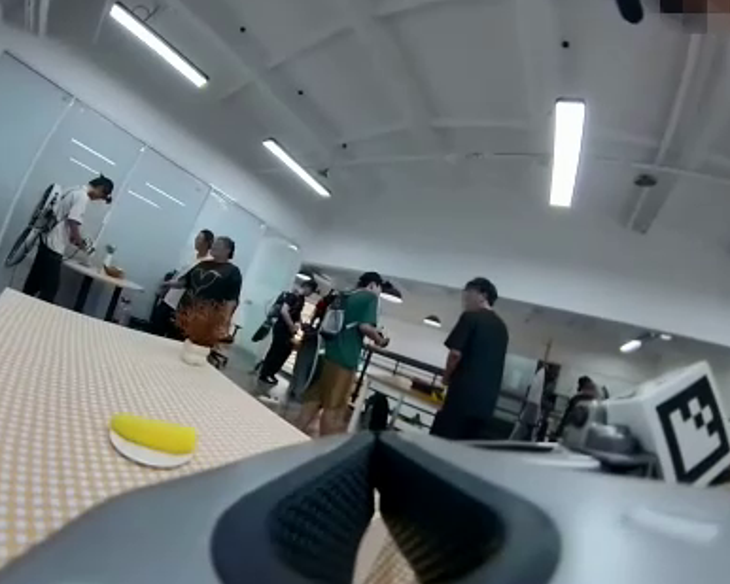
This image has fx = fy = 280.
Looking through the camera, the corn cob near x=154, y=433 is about 17.0 inches away.
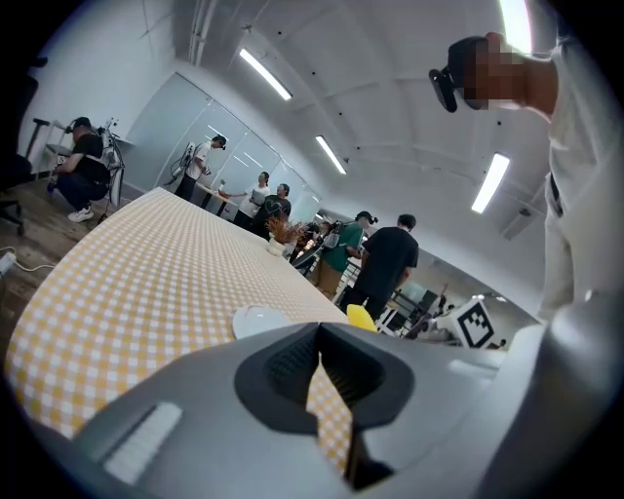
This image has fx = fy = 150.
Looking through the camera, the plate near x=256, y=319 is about 10.6 inches away.
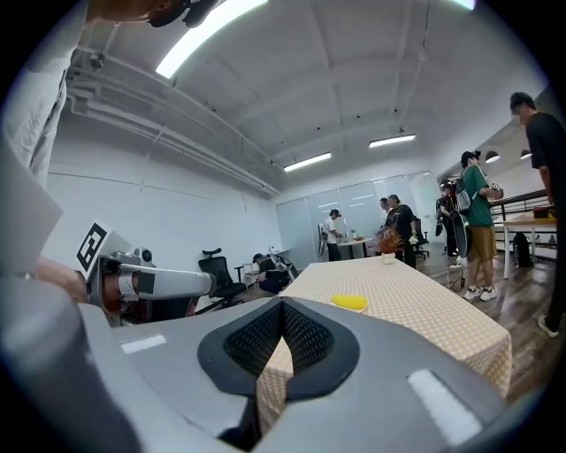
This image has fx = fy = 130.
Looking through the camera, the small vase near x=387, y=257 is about 31.5 inches away.
